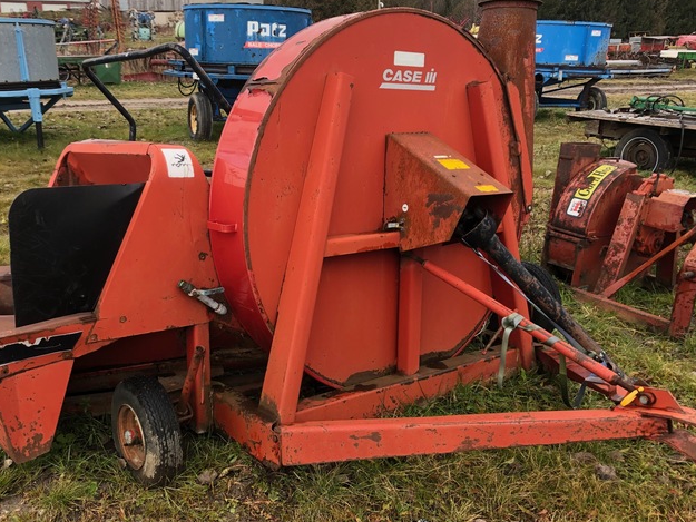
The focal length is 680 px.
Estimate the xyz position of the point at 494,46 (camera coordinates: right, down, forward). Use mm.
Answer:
(727, -1065, 3423)

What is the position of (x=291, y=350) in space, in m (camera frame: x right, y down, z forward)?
(-0.21, 0.33, 2.47)

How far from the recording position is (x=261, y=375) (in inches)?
124

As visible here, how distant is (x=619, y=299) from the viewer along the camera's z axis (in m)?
4.96

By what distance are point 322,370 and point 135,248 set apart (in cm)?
91

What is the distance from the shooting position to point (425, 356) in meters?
3.20

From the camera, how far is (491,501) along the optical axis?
262cm

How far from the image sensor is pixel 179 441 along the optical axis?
8.48 feet

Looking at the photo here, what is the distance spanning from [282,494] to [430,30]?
1.97 meters

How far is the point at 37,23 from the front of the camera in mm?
10500

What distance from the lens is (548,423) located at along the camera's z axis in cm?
260

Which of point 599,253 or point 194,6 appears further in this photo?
point 194,6

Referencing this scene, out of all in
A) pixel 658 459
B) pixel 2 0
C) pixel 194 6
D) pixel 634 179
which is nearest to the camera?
pixel 658 459

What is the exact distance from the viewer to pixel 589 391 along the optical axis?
137 inches

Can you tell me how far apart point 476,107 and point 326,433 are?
1581mm

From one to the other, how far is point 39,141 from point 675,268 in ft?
30.4

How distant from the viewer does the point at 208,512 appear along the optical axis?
98.6 inches

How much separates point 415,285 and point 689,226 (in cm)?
286

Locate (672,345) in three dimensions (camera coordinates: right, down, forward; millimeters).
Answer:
(1984, 521, 4211)

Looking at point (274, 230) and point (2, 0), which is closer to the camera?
point (274, 230)

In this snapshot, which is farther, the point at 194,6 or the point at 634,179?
the point at 194,6

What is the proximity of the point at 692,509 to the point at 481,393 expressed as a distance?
0.98 meters

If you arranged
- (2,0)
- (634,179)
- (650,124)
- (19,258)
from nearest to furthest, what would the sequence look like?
(19,258) → (634,179) → (650,124) → (2,0)
